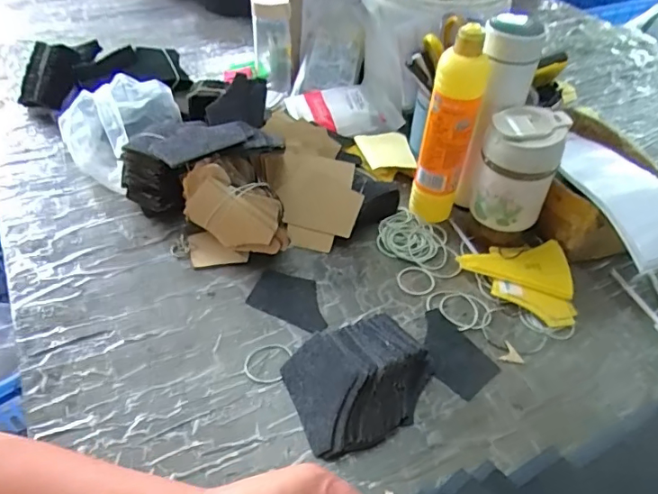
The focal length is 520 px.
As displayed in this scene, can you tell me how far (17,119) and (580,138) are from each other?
0.791 meters

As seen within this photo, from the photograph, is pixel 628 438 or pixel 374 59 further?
pixel 374 59

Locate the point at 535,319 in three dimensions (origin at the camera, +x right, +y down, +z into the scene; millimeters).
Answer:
(219, 77, 550)

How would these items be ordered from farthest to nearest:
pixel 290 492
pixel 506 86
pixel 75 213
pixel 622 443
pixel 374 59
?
pixel 374 59 > pixel 75 213 > pixel 506 86 > pixel 622 443 > pixel 290 492

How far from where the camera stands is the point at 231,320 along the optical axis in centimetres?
53.2

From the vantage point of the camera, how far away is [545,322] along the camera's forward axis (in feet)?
1.795

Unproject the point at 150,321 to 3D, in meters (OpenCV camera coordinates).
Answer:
(-0.181, 0.075, 0.524)

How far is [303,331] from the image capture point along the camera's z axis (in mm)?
525

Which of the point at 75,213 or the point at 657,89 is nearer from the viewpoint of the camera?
the point at 75,213

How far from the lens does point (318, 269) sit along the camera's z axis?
589 millimetres

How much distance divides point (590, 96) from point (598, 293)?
463 mm

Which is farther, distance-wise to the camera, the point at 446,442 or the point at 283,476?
the point at 446,442

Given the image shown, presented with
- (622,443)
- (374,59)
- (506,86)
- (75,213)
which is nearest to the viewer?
(622,443)

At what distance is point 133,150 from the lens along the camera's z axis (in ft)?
1.995

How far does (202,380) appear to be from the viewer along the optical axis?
48.1 centimetres

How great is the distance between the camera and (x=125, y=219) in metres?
0.627

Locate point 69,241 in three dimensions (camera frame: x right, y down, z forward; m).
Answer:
(-0.298, -0.007, 0.593)

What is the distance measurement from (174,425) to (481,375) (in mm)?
288

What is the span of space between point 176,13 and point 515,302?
3.066ft

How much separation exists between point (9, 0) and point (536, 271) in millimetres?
1168

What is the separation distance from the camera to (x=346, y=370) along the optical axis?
0.450 meters

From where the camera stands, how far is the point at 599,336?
541 mm

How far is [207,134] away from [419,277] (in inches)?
11.50
